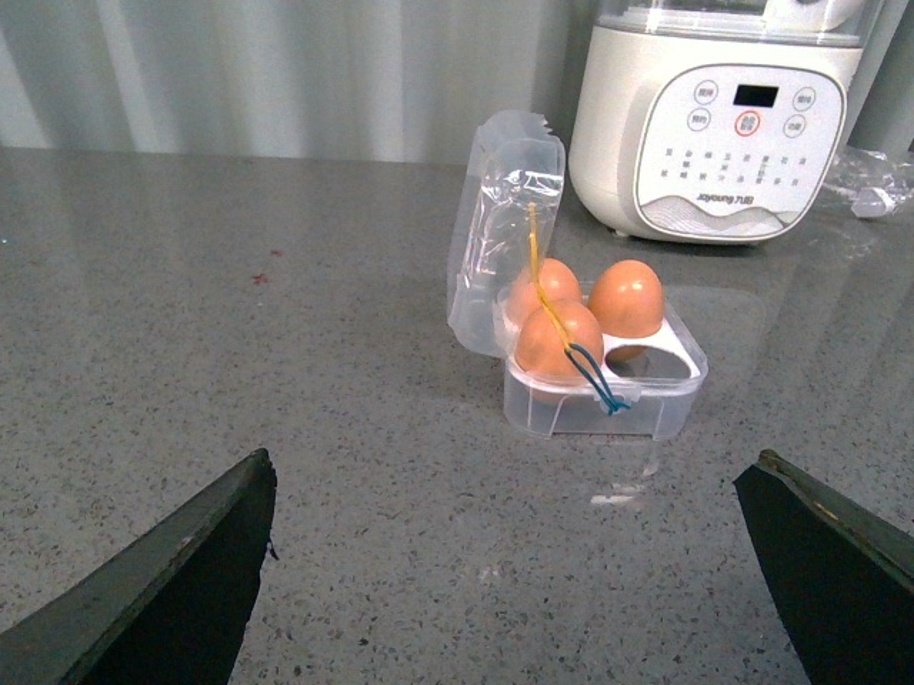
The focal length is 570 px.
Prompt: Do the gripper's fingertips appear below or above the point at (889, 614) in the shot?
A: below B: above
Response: B

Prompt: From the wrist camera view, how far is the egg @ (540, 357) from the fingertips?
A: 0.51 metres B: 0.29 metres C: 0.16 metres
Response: C

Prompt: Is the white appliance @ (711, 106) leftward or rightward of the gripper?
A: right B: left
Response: A

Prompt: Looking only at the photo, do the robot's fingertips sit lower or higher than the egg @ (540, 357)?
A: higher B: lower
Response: B

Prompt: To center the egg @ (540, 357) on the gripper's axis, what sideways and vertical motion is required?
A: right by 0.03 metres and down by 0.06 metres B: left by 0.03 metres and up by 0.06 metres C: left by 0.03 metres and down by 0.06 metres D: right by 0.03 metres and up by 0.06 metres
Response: A

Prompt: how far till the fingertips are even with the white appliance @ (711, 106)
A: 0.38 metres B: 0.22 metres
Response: A

